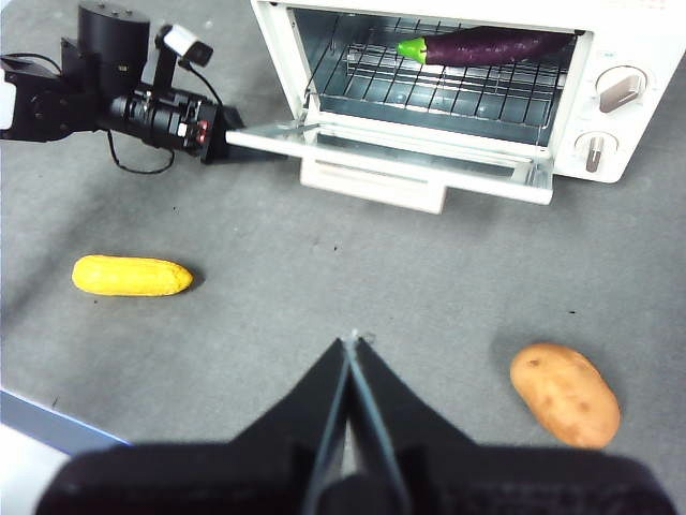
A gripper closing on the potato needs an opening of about 2.4 inches.
